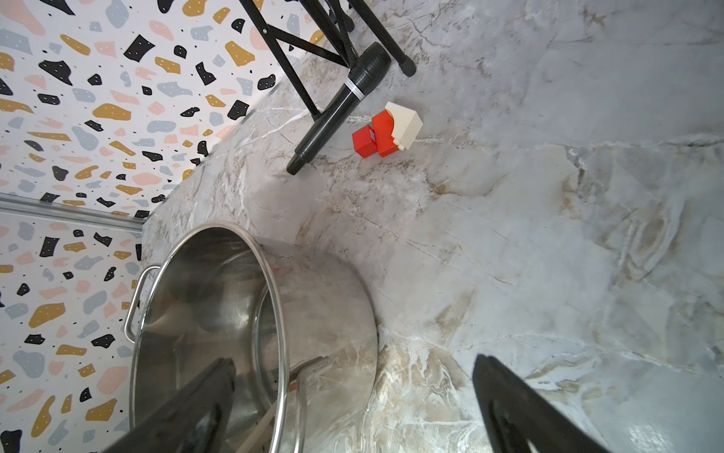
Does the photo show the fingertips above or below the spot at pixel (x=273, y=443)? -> above
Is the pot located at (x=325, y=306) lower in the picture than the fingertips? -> no
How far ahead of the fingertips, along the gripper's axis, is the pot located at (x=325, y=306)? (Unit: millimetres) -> 126 mm
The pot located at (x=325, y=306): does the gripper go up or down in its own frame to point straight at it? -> down
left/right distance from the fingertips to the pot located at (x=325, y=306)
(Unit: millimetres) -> 32 mm left
